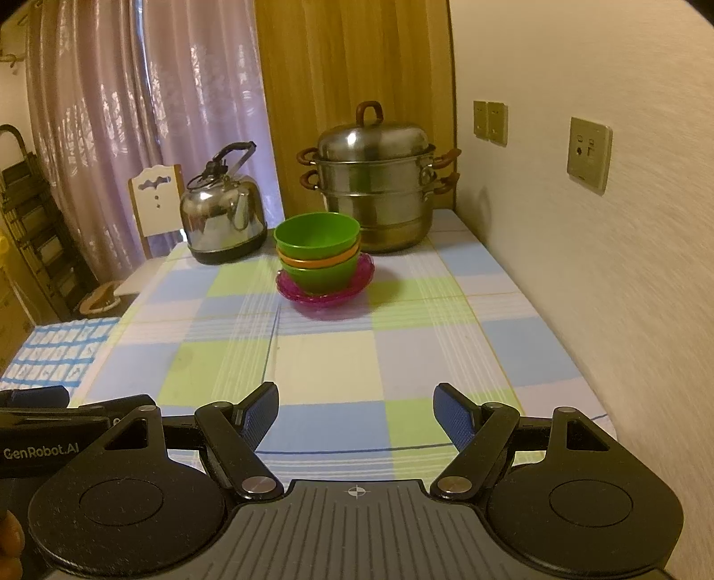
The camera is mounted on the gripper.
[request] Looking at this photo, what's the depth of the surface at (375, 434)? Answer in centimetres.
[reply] 38.5 cm or so.
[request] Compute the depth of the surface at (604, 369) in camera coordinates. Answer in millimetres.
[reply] It's 370 mm away.
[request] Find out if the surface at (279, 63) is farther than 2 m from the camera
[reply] no
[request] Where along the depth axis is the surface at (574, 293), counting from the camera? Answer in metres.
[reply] About 0.440 m.
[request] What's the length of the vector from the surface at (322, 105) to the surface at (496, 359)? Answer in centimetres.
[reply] 75.4 cm
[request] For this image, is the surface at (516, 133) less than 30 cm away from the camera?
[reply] no
